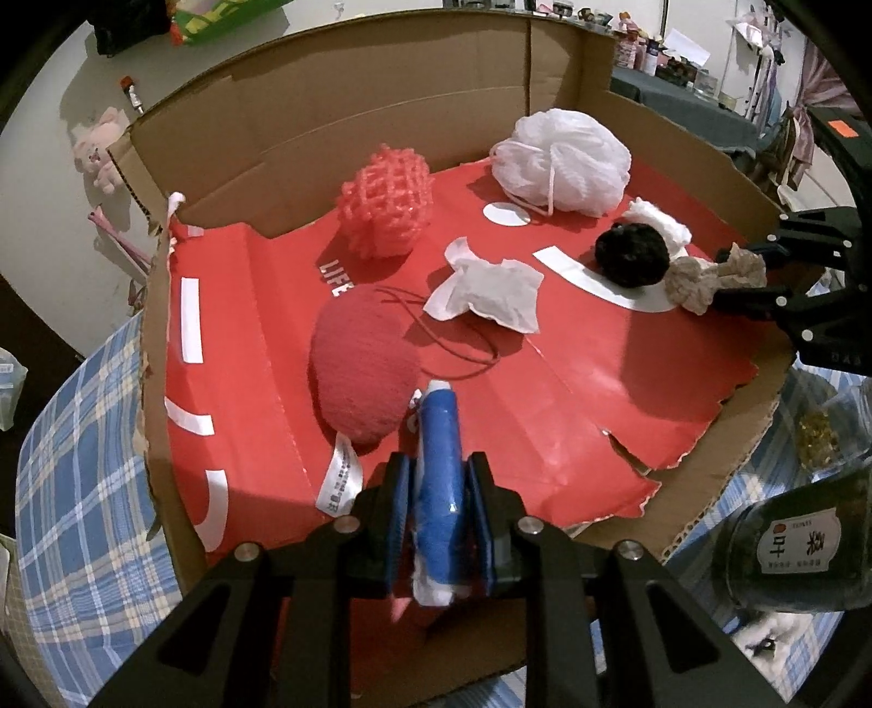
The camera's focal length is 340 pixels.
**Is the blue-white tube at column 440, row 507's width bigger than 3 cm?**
Nope

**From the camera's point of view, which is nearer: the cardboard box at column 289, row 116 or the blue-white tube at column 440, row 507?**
The blue-white tube

